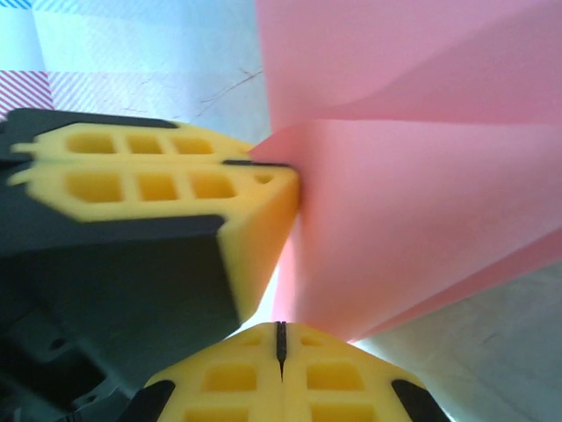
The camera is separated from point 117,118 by 0.092 meters.
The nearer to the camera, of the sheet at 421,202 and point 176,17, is the sheet at 421,202.
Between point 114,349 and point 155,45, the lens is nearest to point 114,349.
